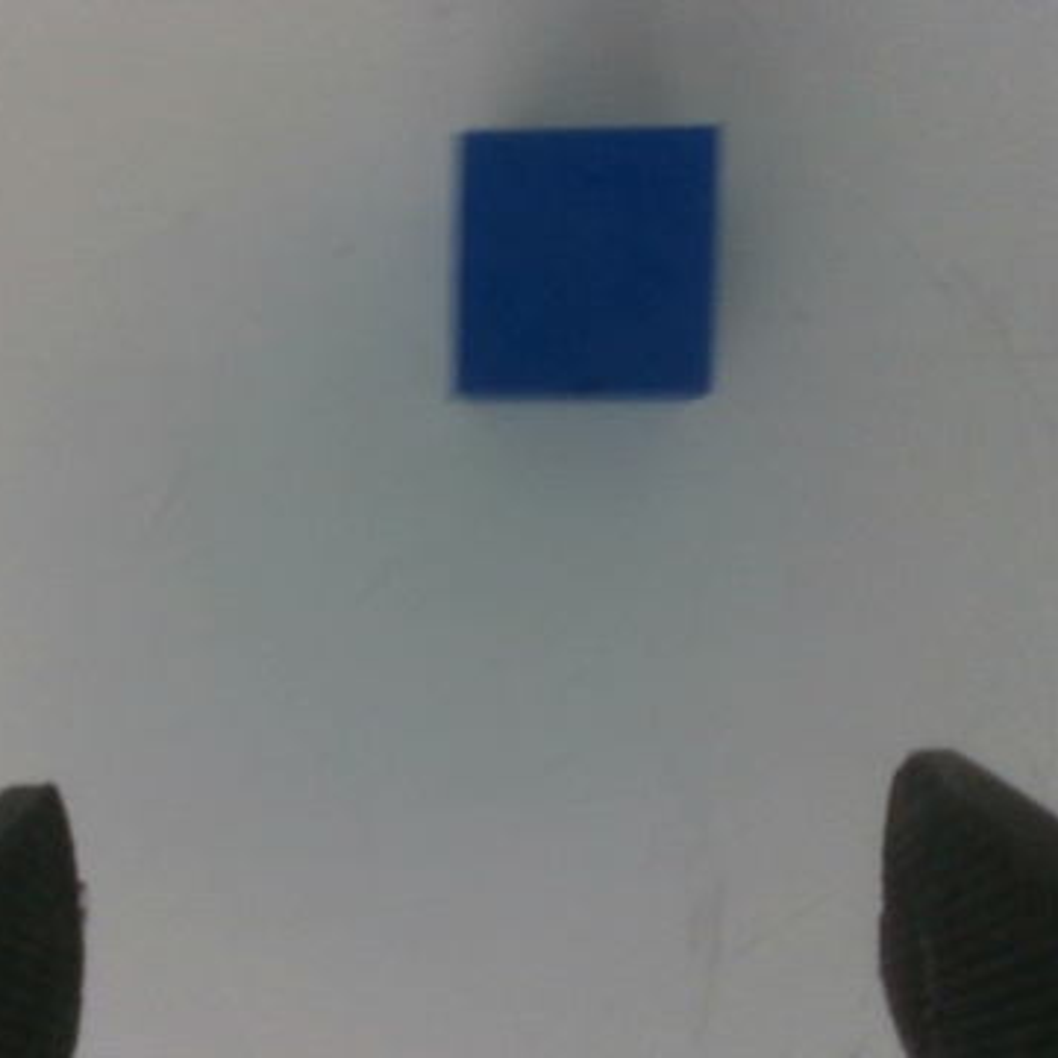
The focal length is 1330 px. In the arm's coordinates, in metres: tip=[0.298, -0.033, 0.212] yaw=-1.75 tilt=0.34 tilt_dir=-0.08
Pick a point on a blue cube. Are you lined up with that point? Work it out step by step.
Blue cube: at (589, 201)
Spot straight below the gripper: (503, 640)
Gap right in the picture ≈ 0.019 m
Gap up in the picture ≈ 0.088 m
Picture right, in the arm's axes = (cos(yaw), sin(yaw)) = (cos(-1.75), sin(-1.75)) = (-0.178, -0.984)
Picture up, in the arm's axes = (-sin(yaw), cos(yaw)) = (0.984, -0.178)
Move = gap right × picture right + gap up × picture up = 0.019 × (-0.178, -0.984) + 0.088 × (0.984, -0.178) = (0.083, -0.034) m
Target = tip + move = (0.298, -0.033) + (0.083, -0.034) = (0.381, -0.067) m
Length of the move = √(0.083² + (-0.034)²) = 0.090 m
Lined up (within 0.02 m)? 0.090 ≥ 0.02, so no
